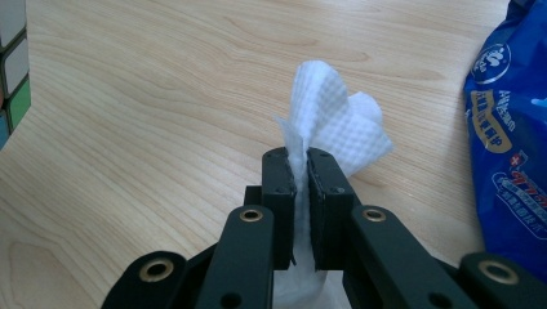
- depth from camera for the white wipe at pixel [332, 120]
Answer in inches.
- 4.6 in.
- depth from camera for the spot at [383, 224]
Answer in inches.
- 2.6 in.
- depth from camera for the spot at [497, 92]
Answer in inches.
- 5.7 in.
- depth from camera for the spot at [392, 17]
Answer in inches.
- 8.9 in.
